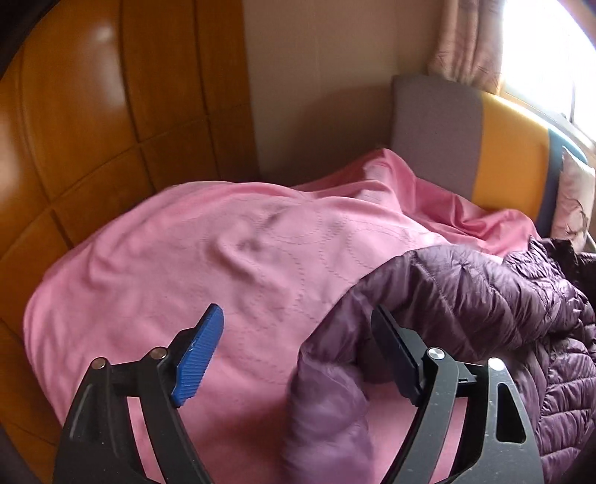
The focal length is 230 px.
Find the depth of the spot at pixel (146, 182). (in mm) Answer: 712
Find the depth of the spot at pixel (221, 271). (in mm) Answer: 329
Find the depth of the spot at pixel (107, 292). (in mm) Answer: 289
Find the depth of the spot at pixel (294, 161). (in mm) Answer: 1359
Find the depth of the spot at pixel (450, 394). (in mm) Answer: 49
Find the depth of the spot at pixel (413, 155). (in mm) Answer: 809
